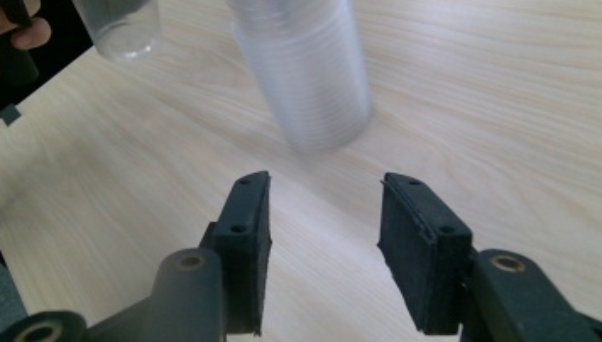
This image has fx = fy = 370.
**Question:** What is the direct line distance between the point at (56, 99) and the point at (146, 134), in m? Number only.
**Answer:** 0.192

**Question:** What is the direct line distance between the point at (100, 104) and the point at (489, 293), in m? Number only.
**Answer:** 0.433

**Question:** What is the direct line distance between the point at (230, 58) and the point at (266, 126), in m? Number only.
**Answer:** 0.116

**Question:** Can you tell me whether the point at (489, 293) or the point at (305, 242) is closer to the camera?
**Answer:** point at (489, 293)

